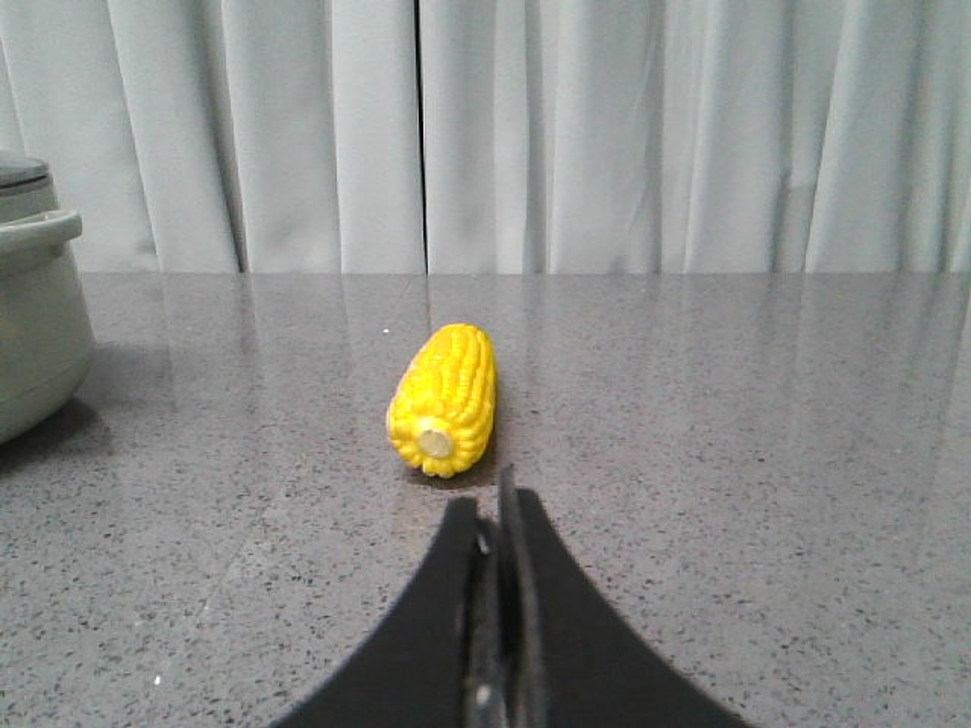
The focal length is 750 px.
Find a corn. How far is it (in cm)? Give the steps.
Position in the image: (443, 398)
Edge pixels: (402, 378), (493, 420)
Size in the image = sqrt((493 - 402)^2 + (420 - 378)^2) = 100 px
True size ≈ 5.1 cm
Depth = focal length * true size / size in the image = 750 * 5.1 / 100 = 38.2 cm
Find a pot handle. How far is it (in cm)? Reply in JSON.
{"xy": [38, 234], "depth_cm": 34.5}
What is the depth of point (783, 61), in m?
0.69
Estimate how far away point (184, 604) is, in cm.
28.0
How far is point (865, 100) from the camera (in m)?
0.69
